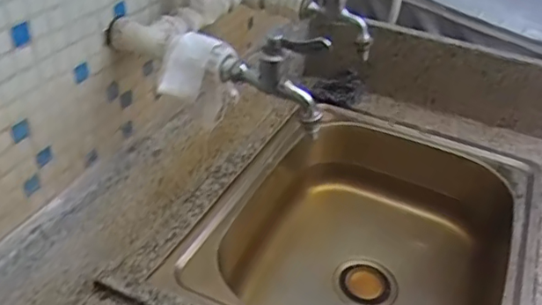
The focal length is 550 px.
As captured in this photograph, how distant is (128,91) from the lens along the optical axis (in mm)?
646

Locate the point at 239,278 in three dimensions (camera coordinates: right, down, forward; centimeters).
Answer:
(-6.2, 25.1, 110.4)

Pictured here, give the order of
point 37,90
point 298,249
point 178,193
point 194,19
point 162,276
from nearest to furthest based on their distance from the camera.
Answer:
point 37,90
point 194,19
point 162,276
point 178,193
point 298,249

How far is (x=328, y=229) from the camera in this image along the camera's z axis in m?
1.122

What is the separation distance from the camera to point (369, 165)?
1.068m

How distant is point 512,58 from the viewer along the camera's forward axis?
1022 mm

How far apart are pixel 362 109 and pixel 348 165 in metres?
0.115

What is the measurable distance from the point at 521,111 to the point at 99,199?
2.549ft

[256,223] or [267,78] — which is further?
[256,223]

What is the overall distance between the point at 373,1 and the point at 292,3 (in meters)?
0.480

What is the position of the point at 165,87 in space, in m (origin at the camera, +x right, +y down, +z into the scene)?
(-0.104, -0.064, 0.546)

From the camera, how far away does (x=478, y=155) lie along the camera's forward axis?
3.296 feet

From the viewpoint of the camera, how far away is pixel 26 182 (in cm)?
54.2

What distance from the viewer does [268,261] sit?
1.117 m

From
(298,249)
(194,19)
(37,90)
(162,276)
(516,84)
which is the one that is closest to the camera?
(37,90)

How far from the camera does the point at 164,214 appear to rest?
0.798 meters

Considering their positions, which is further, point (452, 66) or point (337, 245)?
point (337, 245)

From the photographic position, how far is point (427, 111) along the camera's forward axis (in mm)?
1082

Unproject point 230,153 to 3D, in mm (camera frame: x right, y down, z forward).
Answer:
(-68, 2, 942)

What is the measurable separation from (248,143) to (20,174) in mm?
517

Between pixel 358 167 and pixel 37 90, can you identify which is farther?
pixel 358 167

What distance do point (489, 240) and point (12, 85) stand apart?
2.957ft

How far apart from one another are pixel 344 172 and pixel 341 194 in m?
0.044
